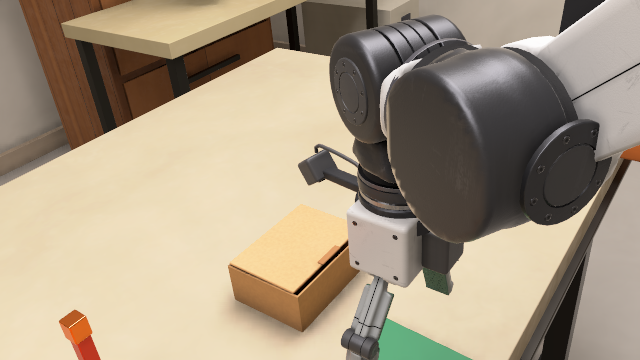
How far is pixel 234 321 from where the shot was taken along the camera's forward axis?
744mm

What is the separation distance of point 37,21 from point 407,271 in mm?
2415

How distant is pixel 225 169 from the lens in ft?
3.548

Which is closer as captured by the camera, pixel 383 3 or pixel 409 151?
pixel 409 151

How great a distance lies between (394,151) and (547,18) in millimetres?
2759

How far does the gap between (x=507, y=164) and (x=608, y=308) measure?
5.480 ft

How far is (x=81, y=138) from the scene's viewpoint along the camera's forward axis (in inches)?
103.71

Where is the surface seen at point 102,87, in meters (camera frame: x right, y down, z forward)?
(-0.804, -0.342, 2.132)

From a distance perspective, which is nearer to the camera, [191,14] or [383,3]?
[191,14]

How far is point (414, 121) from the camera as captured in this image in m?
0.295

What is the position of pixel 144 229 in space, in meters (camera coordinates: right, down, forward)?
(-0.285, 0.080, 0.936)

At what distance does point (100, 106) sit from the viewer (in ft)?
7.055

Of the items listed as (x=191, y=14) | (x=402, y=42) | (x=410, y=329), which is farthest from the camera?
(x=191, y=14)

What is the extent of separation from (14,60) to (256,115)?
1.931 m

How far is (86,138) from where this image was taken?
8.549ft

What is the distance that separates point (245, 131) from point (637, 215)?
155.4cm

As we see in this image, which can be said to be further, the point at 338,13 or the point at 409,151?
the point at 338,13

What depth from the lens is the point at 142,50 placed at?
1.798 metres

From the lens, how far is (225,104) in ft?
4.394

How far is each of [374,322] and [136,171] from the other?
77.8cm

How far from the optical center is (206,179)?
1056 mm

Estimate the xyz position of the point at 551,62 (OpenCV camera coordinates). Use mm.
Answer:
(112, -57, 279)

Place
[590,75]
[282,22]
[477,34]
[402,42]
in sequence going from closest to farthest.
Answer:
[590,75]
[402,42]
[477,34]
[282,22]
